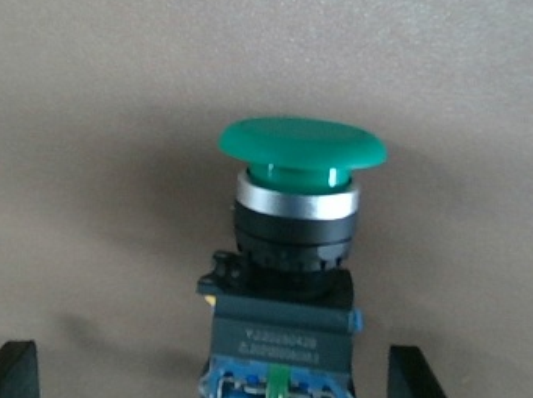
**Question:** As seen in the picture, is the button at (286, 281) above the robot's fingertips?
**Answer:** Yes.

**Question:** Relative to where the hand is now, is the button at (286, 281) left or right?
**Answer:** Right.

